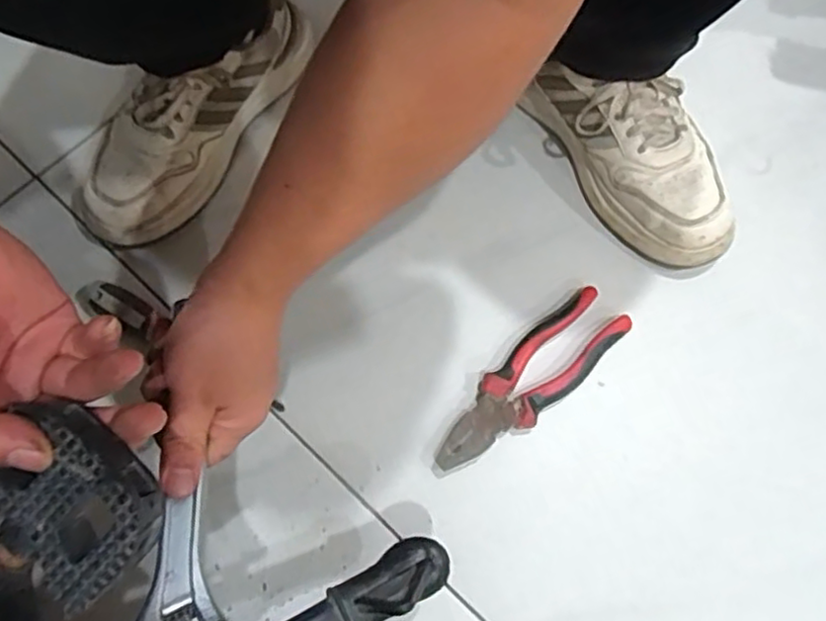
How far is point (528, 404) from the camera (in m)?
0.523
